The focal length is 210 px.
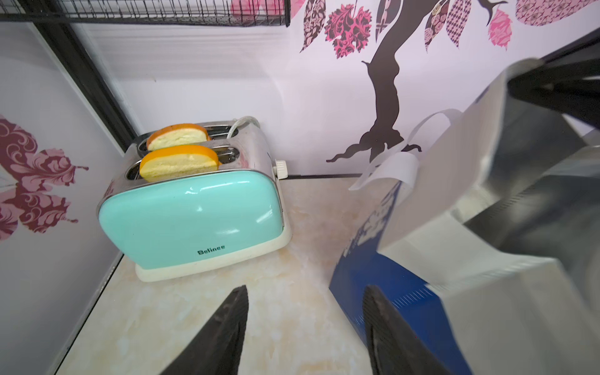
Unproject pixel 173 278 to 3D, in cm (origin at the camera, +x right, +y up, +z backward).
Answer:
(-22.4, -16.0, -36.5)

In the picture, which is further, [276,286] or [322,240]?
[322,240]

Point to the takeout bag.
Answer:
(373, 279)

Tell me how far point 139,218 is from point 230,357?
27.4cm

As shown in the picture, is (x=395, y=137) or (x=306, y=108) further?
(x=395, y=137)

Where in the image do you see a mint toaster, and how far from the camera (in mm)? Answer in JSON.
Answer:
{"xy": [194, 217], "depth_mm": 299}

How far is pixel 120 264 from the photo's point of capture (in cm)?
39.5

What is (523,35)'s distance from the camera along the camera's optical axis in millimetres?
391

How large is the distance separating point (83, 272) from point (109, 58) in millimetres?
372

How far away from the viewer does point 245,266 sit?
39.1cm

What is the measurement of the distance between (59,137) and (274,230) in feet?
1.302

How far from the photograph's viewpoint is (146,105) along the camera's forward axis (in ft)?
1.476

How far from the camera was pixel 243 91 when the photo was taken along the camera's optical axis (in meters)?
0.441

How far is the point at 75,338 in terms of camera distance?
33.5 cm

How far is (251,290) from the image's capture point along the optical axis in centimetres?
36.3

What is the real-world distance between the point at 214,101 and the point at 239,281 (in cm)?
34.6

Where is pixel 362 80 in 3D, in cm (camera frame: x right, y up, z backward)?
(12.4, 19.5, -43.7)

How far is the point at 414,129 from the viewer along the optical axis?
0.500m

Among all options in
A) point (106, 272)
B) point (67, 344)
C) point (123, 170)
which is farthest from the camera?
point (106, 272)
